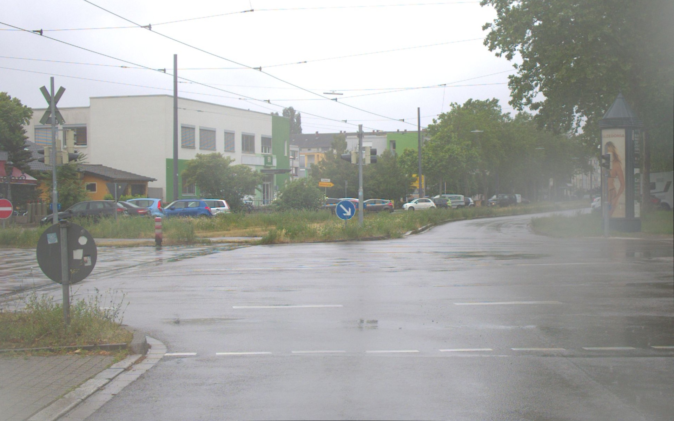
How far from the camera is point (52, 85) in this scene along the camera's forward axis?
38293 mm

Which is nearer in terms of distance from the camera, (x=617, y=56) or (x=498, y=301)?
(x=498, y=301)

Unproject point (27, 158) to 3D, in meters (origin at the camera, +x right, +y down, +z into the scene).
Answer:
(-17.70, -2.74, 69.42)

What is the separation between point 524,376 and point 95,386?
342cm

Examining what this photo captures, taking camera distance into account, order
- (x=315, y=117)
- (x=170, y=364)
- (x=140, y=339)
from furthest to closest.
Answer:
(x=315, y=117) > (x=140, y=339) > (x=170, y=364)

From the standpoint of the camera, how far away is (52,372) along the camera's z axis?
9.81 m

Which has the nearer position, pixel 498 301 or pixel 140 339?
pixel 140 339

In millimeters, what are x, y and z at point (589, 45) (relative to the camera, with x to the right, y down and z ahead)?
(10383, -6517, 49096)

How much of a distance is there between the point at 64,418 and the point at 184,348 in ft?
11.5

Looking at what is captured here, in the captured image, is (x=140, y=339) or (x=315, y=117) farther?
(x=315, y=117)

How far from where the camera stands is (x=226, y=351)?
37.1 ft

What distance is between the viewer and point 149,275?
2099 centimetres

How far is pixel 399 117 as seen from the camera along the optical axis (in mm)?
35960

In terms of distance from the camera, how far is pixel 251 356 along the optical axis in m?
10.9

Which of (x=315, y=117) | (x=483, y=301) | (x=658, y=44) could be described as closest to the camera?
(x=483, y=301)

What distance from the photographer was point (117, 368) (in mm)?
10138

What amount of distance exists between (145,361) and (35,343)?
113cm

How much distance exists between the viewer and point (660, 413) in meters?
8.30

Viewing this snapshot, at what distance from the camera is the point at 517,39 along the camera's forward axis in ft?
166

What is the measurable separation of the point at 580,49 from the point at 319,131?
1749 centimetres

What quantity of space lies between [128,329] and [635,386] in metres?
5.13

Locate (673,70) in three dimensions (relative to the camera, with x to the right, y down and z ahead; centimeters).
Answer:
(1336, -532, 4746)

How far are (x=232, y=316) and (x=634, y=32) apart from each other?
38232mm
